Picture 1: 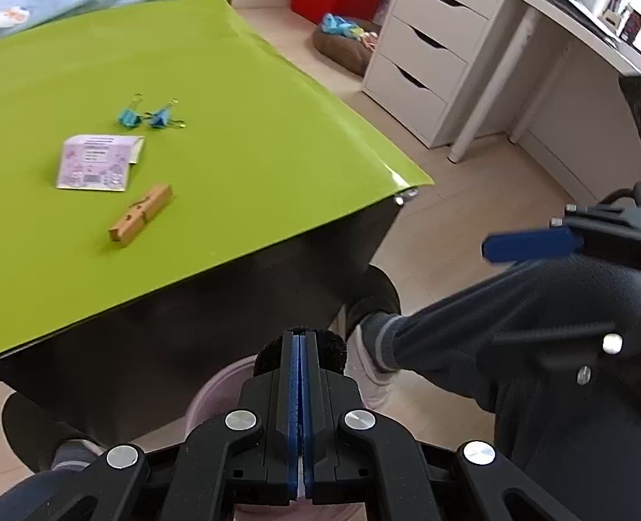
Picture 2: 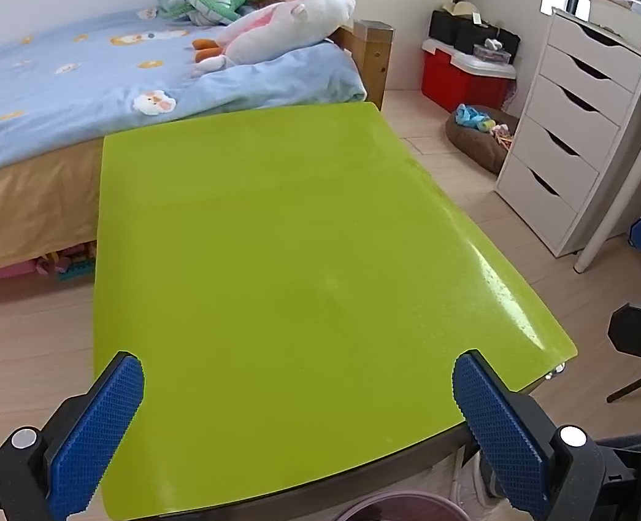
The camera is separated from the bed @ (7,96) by 665 mm.
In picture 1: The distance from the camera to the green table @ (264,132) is 353 mm.
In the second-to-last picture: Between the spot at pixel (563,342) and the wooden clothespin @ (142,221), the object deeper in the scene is the wooden clothespin @ (142,221).
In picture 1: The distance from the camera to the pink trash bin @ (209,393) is 367 mm.
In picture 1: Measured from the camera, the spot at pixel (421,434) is 611 mm away.
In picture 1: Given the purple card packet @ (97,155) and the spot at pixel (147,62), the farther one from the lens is the spot at pixel (147,62).
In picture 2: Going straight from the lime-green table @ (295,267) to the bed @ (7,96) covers 952 mm.
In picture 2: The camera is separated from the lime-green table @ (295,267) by 383 mm.
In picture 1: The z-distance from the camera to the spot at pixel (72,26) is 424 mm.
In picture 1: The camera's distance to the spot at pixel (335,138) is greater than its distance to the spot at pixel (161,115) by 60 mm.
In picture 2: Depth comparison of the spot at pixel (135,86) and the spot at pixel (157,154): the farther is the spot at pixel (135,86).
